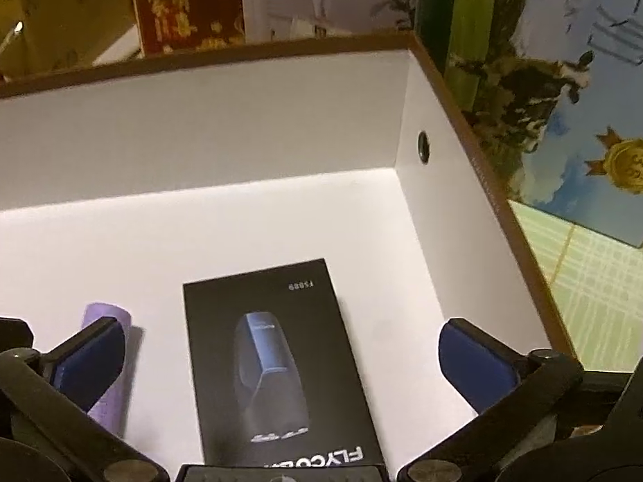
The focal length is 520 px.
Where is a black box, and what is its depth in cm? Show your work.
Pixel: (274, 368)
Edge pixels: (195, 389), (354, 360)
Size in the image = sqrt((354 - 195)**2 + (389 - 360)**2) = 162 px
Actual size ~ 7.7 cm
Distance from the camera = focal length * actual size / size in the image = 520 * 7.7 / 162 = 24.7 cm
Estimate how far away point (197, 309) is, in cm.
26.4
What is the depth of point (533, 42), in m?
0.269
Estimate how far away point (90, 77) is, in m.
0.297
